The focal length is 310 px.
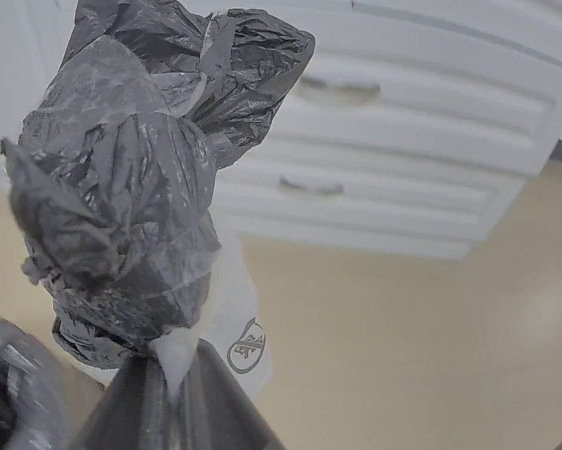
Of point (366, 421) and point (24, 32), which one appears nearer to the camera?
point (24, 32)

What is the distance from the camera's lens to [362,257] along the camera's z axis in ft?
2.223

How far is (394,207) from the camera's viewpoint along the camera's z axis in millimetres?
579

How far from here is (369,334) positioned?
0.567 meters

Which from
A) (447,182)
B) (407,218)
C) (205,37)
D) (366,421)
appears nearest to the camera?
(205,37)

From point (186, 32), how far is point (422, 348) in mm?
629

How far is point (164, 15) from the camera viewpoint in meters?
0.086

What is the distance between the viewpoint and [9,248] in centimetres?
49.8

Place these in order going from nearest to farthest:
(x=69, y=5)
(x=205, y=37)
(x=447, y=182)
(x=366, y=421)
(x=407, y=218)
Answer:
(x=205, y=37), (x=69, y=5), (x=366, y=421), (x=447, y=182), (x=407, y=218)

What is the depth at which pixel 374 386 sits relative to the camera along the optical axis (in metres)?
0.506

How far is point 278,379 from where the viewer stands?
486mm

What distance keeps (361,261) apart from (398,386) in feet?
0.819

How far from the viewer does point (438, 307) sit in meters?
0.627

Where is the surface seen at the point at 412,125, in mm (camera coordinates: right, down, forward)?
(195, -134, 440)

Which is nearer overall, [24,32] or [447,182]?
[24,32]

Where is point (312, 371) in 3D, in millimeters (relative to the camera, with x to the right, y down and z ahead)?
(60, 235, 504)

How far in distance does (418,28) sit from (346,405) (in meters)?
0.526

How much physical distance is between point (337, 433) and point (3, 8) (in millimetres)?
831

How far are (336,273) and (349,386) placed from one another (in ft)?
0.706

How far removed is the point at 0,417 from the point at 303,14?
548 mm

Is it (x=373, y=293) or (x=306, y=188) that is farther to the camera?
(x=373, y=293)

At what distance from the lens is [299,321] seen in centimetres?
55.9

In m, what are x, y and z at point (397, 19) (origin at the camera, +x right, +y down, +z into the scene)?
(0.156, -0.234, 0.333)
